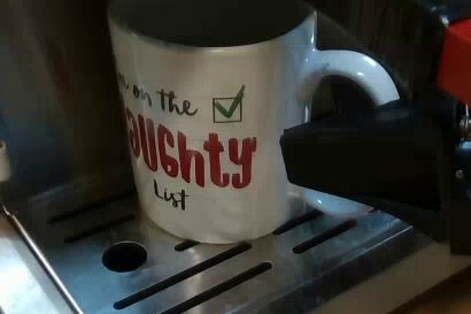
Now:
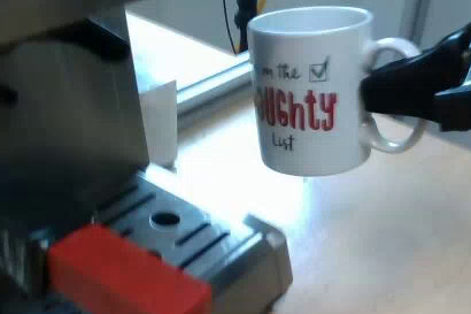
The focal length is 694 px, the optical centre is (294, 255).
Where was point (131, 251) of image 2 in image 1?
out of view
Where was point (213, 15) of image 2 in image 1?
out of view
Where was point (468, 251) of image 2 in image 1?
out of view
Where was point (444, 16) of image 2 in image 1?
out of view
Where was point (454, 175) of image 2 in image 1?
out of view
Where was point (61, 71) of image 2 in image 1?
out of view
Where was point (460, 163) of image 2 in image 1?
out of view
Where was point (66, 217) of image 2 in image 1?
out of view
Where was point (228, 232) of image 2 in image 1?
out of view
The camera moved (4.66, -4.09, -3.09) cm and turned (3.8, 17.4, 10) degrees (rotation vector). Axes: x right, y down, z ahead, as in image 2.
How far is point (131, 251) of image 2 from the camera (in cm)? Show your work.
In image 1: out of view, so can't triangulate
Depth ≈ 20.4 cm
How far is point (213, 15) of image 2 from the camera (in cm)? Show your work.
In image 1: out of view, so can't triangulate
Depth ≈ 137.3 cm
